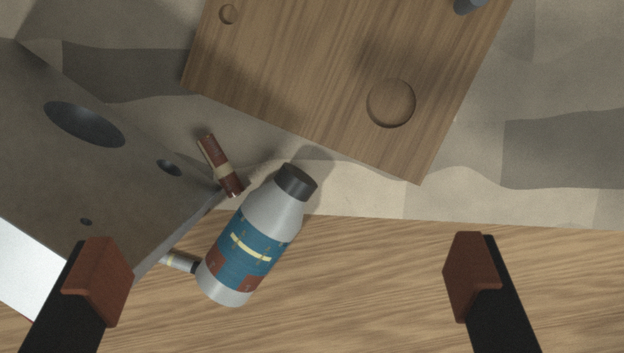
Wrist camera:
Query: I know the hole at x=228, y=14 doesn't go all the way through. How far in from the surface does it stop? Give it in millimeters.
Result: 5
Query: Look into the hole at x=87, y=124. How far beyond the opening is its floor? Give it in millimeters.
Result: 20
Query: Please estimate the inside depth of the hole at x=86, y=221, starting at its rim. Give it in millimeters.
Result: 3
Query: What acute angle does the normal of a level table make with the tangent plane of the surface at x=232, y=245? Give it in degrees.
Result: 62
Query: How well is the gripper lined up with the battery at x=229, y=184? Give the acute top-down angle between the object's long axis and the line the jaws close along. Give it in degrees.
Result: 63
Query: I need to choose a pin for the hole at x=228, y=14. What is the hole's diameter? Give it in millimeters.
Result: 14
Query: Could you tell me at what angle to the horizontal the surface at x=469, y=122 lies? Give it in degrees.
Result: 0
